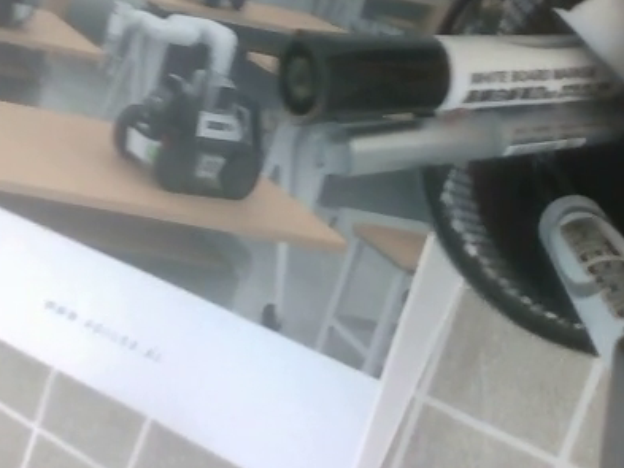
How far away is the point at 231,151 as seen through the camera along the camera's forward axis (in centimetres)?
31.7

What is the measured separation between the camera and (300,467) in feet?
0.99

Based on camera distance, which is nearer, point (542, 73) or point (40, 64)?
point (542, 73)

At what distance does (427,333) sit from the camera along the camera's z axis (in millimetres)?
295

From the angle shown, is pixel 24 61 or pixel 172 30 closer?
pixel 172 30

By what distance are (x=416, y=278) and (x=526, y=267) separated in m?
0.09

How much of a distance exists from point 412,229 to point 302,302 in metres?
0.04

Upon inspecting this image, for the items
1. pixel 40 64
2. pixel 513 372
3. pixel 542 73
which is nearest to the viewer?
pixel 542 73

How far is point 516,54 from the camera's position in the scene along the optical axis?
0.615 ft

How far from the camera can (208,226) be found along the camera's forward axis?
32.0 centimetres

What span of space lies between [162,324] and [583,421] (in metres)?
0.14

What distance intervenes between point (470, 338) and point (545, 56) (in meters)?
0.12

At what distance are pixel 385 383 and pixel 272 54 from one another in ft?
0.36

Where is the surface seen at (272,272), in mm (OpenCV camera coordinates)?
(-13, 12, 308)

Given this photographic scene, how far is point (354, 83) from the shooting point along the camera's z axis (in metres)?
0.17

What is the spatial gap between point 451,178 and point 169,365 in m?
0.16

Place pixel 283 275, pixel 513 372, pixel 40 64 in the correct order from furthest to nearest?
pixel 40 64 > pixel 283 275 > pixel 513 372

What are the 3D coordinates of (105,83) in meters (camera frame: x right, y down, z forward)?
(-0.072, -0.053, 0.342)

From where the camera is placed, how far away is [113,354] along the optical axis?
33.7 cm

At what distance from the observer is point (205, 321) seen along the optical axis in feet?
1.05

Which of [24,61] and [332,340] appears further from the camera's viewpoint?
[24,61]

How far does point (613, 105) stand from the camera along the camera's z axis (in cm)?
20.4

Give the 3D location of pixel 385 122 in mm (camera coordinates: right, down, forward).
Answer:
(14, -22, 185)
